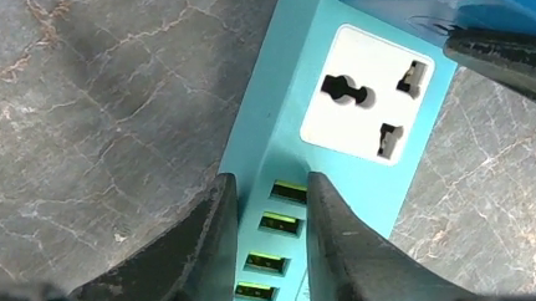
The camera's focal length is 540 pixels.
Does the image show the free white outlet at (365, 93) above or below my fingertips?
In the image, the free white outlet at (365, 93) is above the fingertips.
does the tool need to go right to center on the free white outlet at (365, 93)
yes
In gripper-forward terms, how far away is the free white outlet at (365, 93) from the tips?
0.7 in along the approach axis.
